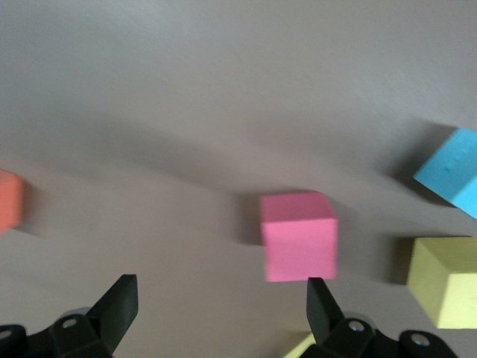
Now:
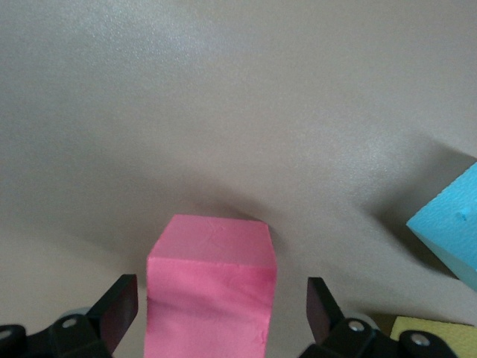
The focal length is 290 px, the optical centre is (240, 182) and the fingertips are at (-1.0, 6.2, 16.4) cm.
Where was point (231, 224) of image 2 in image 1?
[298, 196]
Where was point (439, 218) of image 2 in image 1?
[433, 171]
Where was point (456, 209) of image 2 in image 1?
[443, 165]
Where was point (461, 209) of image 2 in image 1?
[446, 164]
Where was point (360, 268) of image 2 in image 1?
[386, 210]
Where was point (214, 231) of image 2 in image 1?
[290, 202]
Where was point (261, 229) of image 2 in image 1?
[318, 196]
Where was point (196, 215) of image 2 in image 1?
[275, 194]
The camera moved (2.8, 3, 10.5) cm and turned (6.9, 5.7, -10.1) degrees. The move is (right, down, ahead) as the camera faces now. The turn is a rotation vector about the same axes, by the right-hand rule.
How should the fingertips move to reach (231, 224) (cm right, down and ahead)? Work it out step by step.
Match in image 1: (298, 196)
Lens distortion: small
With the camera's turn undone = (298, 196) rotated by (-6.9, -5.7, 10.1) degrees = (263, 238)
Parallax in x = 263 − 231 = 32 px
Pixels from centre = 263 − 240 = 23 px
Depth = (focal length × move right − pixels from centre × move ahead) ÷ parallax = (290 × 2.8 − 23 × 10.5) ÷ 32 = (812 − 241.5) ÷ 32 = 570.5 ÷ 32 = 17.8 cm
Right of the camera = (x − centre x) × depth ÷ focal length = (231 − 240) × 17.8 ÷ 290 = -0.6 cm
Down from the camera = (y − centre y) × depth ÷ focal length = (224 − 182) × 17.8 ÷ 290 = 2.6 cm
Offset = (right, down, depth) − fingertips = (-0.6, 2.6, 17.8) − (-1.0, 6.2, 16.4) = (0.4, -3.6, 1.4) cm
Between the fingers? no
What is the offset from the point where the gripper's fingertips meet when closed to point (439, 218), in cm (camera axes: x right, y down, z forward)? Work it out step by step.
Match in image 1: (433, 171)
Lens distortion: small
With the camera's turn undone = (433, 171) rotated by (-6.9, -5.7, 10.1) degrees = (392, 235)
Parallax in x = 392 − 439 = -47 px
Pixels from centre = 392 − 240 = 152 px
Depth = (focal length × move right − pixels from centre × move ahead) ÷ parallax = (290 × 2.8 − 152 × 10.5) ÷ (-47) = (812 − 1596) ÷ (-47) = -784 ÷ (-47) = 16.7 cm
Right of the camera = (x − centre x) × depth ÷ focal length = (439 − 240) × 16.7 ÷ 290 = 11.5 cm
Down from the camera = (y − centre y) × depth ÷ focal length = (218 − 182) × 16.7 ÷ 290 = 2.1 cm
Offset = (right, down, depth) − fingertips = (11.5, 2.1, 16.7) − (-1.0, 6.2, 16.4) = (12.5, -4.1, 0.3) cm
Between the fingers? no
